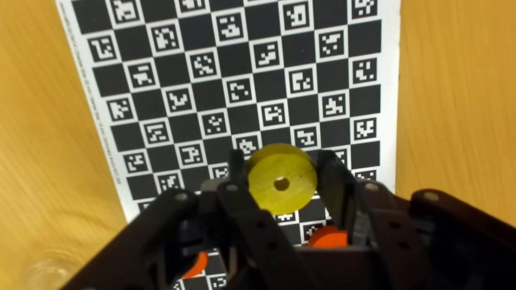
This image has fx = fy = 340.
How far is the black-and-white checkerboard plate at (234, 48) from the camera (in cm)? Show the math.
Physical size ≈ 20.0 cm
Edge pixels: (86, 97), (397, 62)
Size in the image = √((397 − 86)² + (97 − 62)²) = 313 px
Distance from the camera = focal length × physical size / size in the image = 340 × 20.0 / 313 = 21.7 cm
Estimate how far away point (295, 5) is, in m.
0.202
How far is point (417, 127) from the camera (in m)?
0.255
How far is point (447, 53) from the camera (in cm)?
23.6
